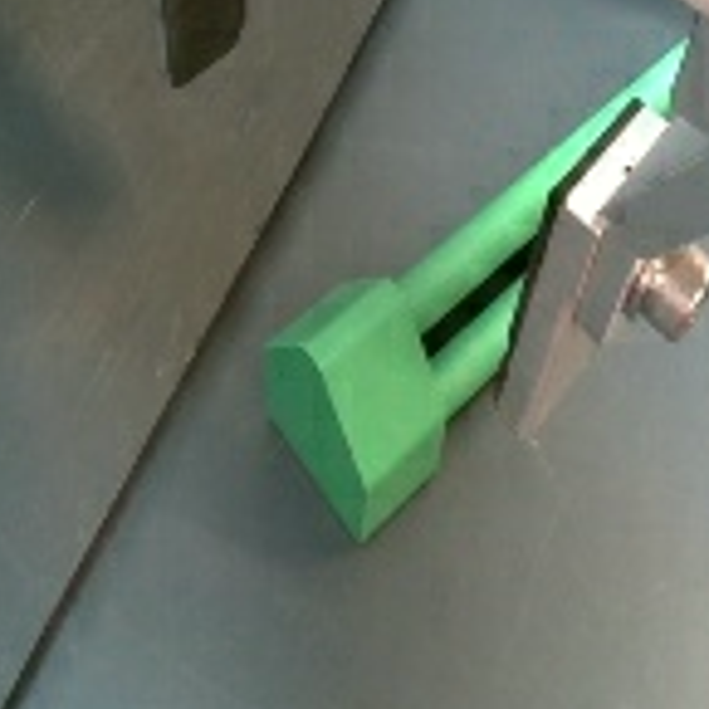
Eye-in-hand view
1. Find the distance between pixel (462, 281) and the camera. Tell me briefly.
The distance between the lens and pixel (462, 281) is 7.5 inches.
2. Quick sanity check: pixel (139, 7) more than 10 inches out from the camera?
No.
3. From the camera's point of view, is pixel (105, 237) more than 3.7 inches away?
Yes.
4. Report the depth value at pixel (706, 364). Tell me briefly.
The distance from the camera to pixel (706, 364) is 8.5 inches.
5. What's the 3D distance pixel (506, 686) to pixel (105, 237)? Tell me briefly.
The distance of pixel (506, 686) from pixel (105, 237) is about 4.9 inches.
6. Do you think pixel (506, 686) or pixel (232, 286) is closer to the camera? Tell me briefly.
Between pixel (232, 286) and pixel (506, 686), the nearer to the camera turns out to be pixel (506, 686).
